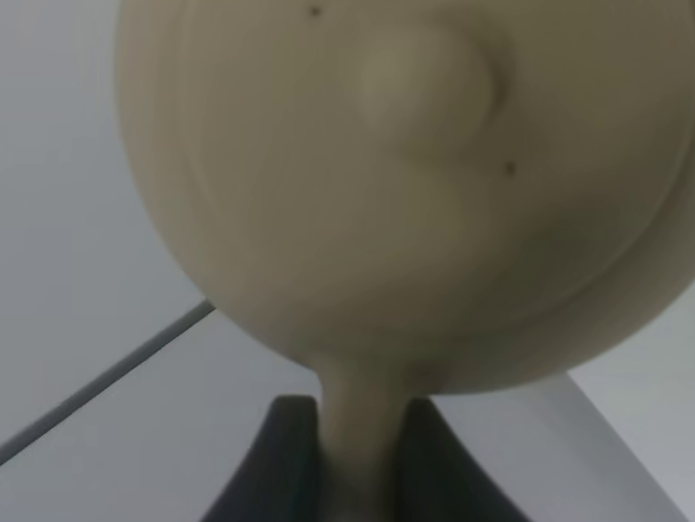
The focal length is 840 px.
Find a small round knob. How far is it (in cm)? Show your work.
Position in the image: (429, 92)
Edges: (362, 90), (497, 90)
Apparent size = 497 - 362 = 135 px
True size ≈ 1.4 cm
Distance from the camera = focal length × true size / apparent size = 840 × 1.4 / 135 = 8.7 cm
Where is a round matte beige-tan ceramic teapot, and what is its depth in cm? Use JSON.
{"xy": [447, 114], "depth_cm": 8.8}
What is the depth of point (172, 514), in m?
0.278
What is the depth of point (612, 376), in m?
0.258
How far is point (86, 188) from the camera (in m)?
0.268
